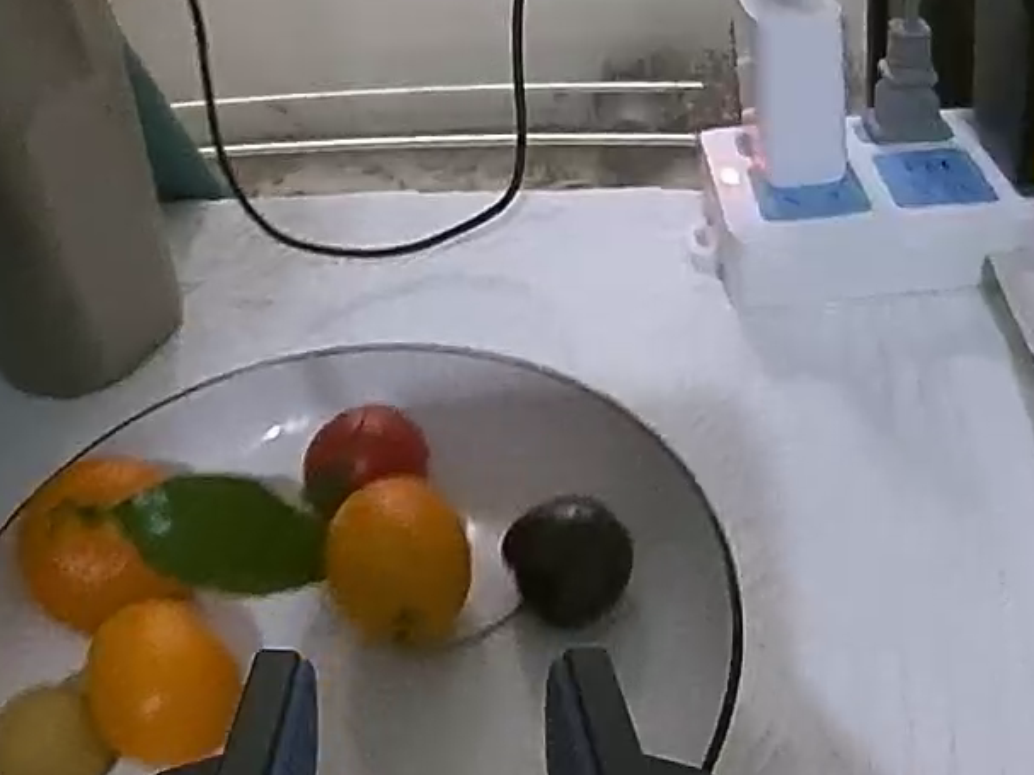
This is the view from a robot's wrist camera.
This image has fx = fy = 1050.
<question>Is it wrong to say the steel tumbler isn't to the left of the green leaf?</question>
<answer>yes</answer>
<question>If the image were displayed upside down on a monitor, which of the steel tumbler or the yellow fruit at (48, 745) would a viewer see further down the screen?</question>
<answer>the steel tumbler</answer>
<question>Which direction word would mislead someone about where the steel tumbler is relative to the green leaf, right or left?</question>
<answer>right</answer>
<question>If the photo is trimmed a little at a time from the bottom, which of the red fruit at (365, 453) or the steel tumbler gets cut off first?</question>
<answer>the red fruit</answer>
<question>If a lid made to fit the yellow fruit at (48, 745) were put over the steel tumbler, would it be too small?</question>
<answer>yes</answer>
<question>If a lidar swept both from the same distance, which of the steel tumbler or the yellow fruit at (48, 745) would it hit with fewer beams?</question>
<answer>the yellow fruit</answer>
